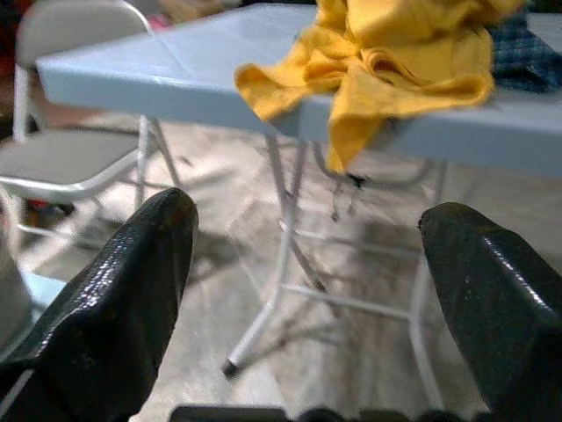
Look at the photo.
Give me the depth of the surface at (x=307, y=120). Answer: 32 cm.
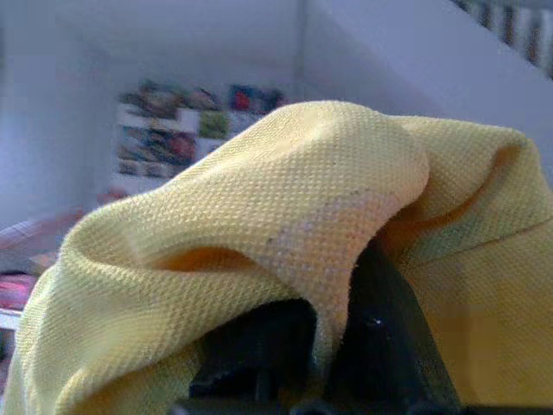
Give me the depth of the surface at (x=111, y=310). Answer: 6 cm.
